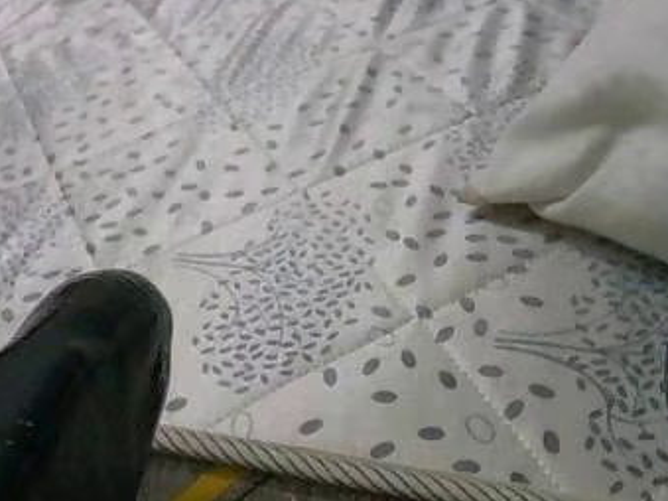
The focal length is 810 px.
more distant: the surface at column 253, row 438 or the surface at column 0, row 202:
the surface at column 0, row 202
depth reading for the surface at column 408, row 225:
35.0 cm
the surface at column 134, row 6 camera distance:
57.7 cm
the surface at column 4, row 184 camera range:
43.6 cm
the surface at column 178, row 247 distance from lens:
36.9 cm
